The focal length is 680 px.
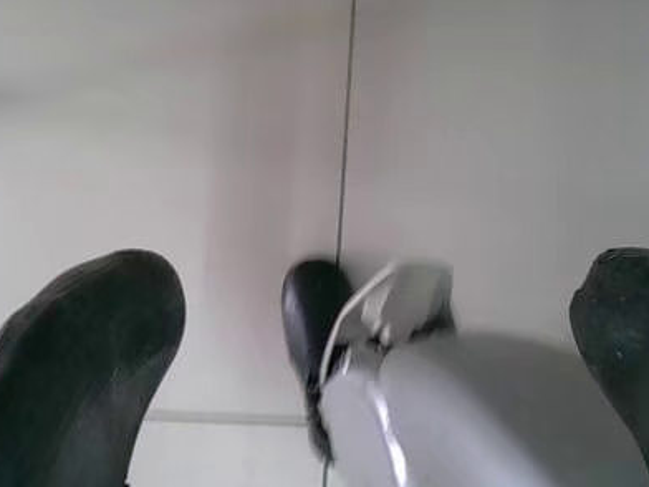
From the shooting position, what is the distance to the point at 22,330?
7.2 centimetres

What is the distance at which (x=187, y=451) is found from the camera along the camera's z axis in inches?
24.65

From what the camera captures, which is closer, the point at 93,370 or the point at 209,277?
the point at 93,370

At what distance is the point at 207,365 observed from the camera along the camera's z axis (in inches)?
24.46

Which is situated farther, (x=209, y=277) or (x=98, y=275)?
(x=209, y=277)

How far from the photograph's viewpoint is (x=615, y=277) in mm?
91

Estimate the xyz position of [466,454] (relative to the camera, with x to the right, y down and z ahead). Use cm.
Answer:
(3.9, 5.7, 18.2)

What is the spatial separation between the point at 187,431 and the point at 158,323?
569mm

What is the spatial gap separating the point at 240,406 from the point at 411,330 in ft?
1.103

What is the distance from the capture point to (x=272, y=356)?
2.052ft

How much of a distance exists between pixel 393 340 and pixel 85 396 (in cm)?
26.7

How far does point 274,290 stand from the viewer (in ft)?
2.052

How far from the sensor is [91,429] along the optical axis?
0.071 metres

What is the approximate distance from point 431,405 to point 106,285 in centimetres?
15.1

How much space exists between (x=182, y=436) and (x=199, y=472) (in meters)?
0.038

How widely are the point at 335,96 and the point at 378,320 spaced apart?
0.340 m

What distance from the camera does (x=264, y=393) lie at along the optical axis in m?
0.626

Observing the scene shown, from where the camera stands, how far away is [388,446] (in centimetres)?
26.5

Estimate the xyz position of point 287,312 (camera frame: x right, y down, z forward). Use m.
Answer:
(-0.033, 0.061, 0.593)

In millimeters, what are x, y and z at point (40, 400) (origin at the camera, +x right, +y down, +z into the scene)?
(-28, 15, 65)
